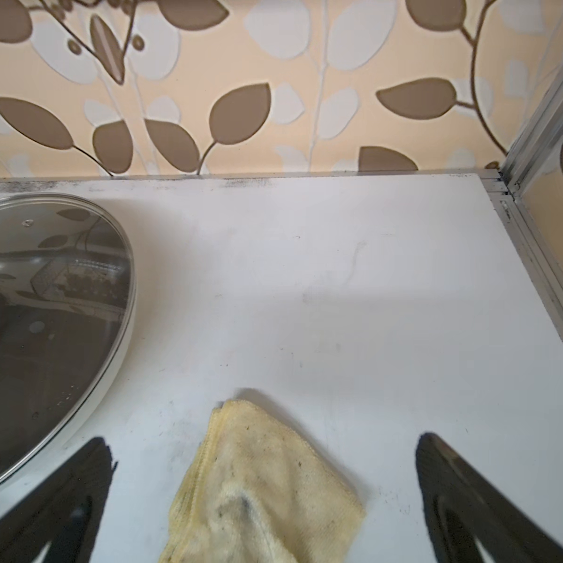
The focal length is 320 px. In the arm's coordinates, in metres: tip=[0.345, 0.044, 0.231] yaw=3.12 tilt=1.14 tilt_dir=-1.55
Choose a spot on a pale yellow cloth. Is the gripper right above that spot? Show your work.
Pale yellow cloth: pixel (263, 505)
Going straight down, the gripper lands at: (276, 512)
Gap right in the picture: about -0.010 m
Gap up in the picture: about 0.004 m
Picture right, in the arm's axes = (cos(yaw), sin(yaw)) = (cos(3.12), sin(3.12)) = (-1.000, 0.022)
Picture up, in the arm's axes = (-sin(yaw), cos(yaw)) = (-0.022, -1.000)
Move = gap right * picture right + gap up * picture up = -0.010 * (-1.000, 0.022) + 0.004 * (-0.022, -1.000) = (0.010, -0.004) m
Target = tip + move = (0.345, 0.044) + (0.010, -0.004) = (0.355, 0.040) m
Length of the move = sqrt(0.010^2 + (-0.004)^2) = 0.011 m
Lined up (within 0.02 m)? 0.011 < 0.02, so yes
